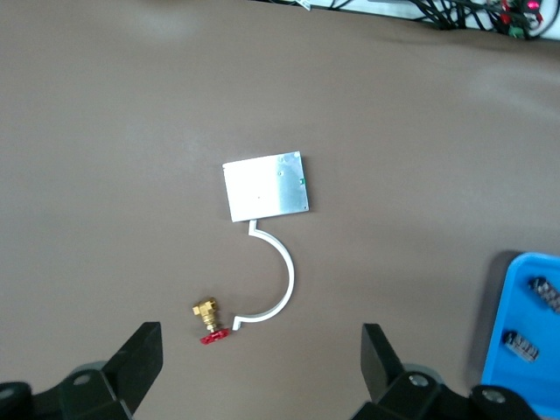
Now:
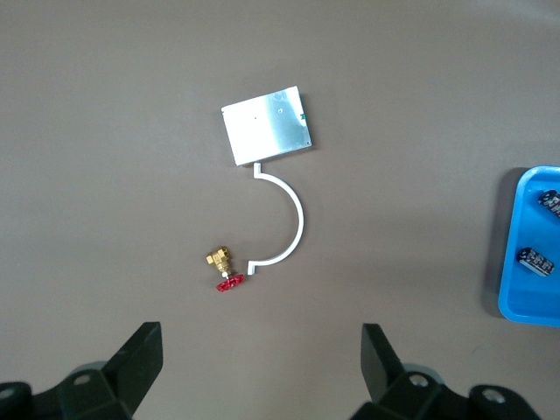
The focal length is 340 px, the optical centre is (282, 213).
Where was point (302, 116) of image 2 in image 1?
[302, 181]
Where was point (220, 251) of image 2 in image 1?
[207, 303]
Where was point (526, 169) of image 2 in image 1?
[518, 253]
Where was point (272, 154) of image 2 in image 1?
[269, 215]
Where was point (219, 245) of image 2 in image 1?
[207, 295]
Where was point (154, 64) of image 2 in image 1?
[161, 112]
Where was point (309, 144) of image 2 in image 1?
[306, 209]
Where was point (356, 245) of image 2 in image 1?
[344, 310]
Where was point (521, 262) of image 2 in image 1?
[507, 345]
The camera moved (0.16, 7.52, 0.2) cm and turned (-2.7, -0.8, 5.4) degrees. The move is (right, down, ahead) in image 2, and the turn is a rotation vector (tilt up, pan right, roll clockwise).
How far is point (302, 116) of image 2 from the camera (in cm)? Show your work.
Same point in image 1: (302, 181)
Lens distortion: small
With the camera's turn undone = (302, 181) rotated by (2.7, 0.8, -5.4) degrees = (303, 163)
Shift in y = 163 − 116 = 47 px
Pixels from centre = 163 − 213 = -50 px
Depth = (focal length × move down − pixels from centre × move ahead) / shift = (340 × 7.52 − (-50) × 0.2) / 47 = (2556.8 − (-10)) / 47 = 2566.8 / 47 = 54.6 cm
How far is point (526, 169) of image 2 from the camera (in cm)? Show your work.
Same point in image 1: (518, 253)
Lens distortion: small
With the camera's turn undone = (518, 253) rotated by (2.7, 0.8, -5.4) degrees = (526, 214)
Shift in y = 214 − 169 = 45 px
Pixels from centre = 214 − 213 = 1 px
Depth = (focal length × move down − pixels from centre × move ahead) / shift = (340 × 7.52 − 1 × 0.2) / 45 = (2556.8 − 0.2) / 45 = 2556.6 / 45 = 56.8 cm
